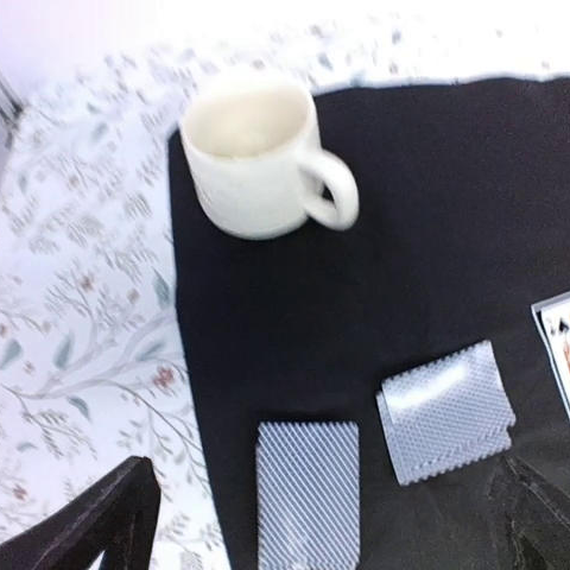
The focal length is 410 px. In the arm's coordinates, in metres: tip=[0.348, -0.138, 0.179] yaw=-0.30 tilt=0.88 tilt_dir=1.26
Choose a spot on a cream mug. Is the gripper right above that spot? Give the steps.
Cream mug: pixel (258, 160)
Going straight down, the gripper lands at: (319, 466)
Error right in the image ≈ -0.037 m
Error up in the image ≈ 0.167 m
Image right, in the arm's axes = (cos(yaw), sin(yaw)) = (cos(-0.30), sin(-0.30)) = (0.955, -0.296)
Image up, in the arm's axes = (-sin(yaw), cos(yaw)) = (0.296, 0.955)
Move = error right * image right + error up * image up = -0.037 * (0.955, -0.296) + 0.167 * (0.296, 0.955) = (0.014, 0.170) m
Goal = tip + move = (0.348, -0.138) + (0.014, 0.170) = (0.362, 0.032) m
Length of the move = sqrt(0.014^2 + 0.170^2) = 0.171 m
Lined up (within 0.02 m)? 0.171 >= 0.02, so no
